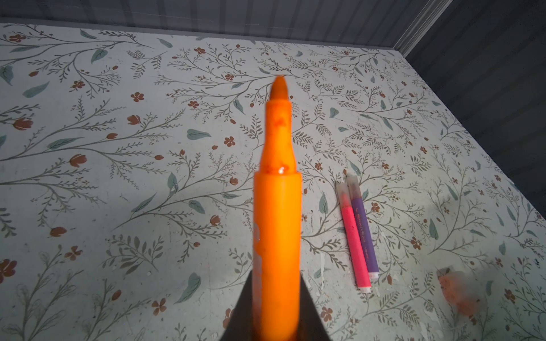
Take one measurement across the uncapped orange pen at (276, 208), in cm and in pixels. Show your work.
Physical size ≈ 1.4 cm
Edge pixels: (253, 208), (301, 209)
Apparent size = √((301 − 253)² + (209 − 208)²) = 48 px
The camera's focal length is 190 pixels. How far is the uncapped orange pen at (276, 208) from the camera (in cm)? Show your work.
Distance from the camera = focal length × physical size / apparent size = 190 × 1.4 / 48 = 5.5 cm
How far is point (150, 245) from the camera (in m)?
0.20
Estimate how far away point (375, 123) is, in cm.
39.8
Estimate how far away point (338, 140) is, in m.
0.35
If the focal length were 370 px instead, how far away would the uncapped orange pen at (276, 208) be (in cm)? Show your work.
Distance from the camera = focal length × physical size / apparent size = 370 × 1.4 / 48 = 10.8 cm
